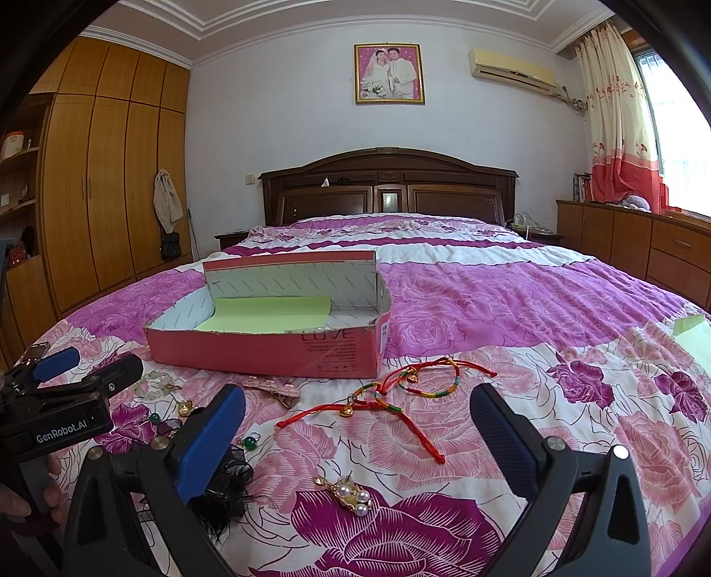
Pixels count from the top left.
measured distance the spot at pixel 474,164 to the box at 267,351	2.19 meters
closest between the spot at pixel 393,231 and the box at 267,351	The box at 267,351
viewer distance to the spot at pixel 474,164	1.78 meters
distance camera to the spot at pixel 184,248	2.15 meters
